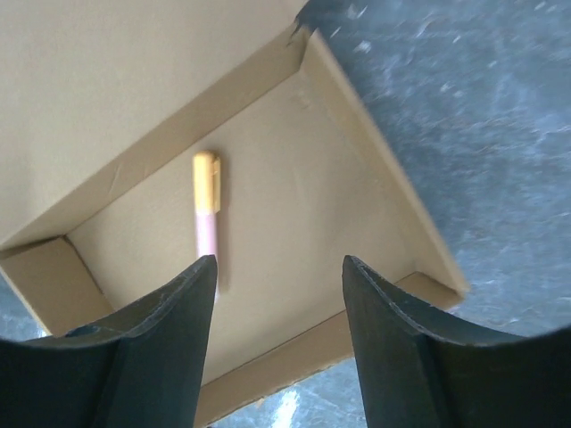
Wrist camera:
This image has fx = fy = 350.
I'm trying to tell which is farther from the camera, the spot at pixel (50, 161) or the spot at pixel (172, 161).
The spot at pixel (172, 161)
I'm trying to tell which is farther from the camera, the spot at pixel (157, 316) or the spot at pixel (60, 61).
The spot at pixel (60, 61)
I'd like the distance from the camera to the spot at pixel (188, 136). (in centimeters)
25.1 cm
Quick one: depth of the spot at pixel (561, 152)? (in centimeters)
24.7 cm
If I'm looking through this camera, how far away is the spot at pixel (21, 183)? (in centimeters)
22.4 cm
